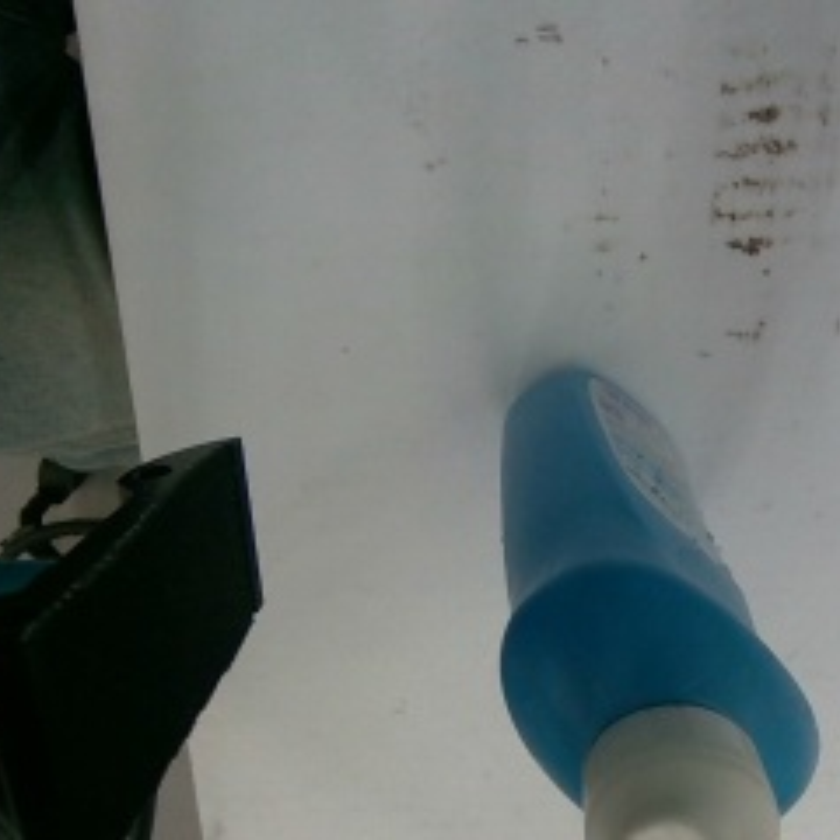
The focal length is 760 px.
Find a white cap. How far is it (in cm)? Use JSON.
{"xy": [673, 771], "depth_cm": 11.7}
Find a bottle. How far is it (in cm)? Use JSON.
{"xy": [663, 719], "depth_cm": 12.6}
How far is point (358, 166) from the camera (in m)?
0.274
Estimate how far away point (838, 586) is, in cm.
32.2
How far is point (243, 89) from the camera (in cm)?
26.7
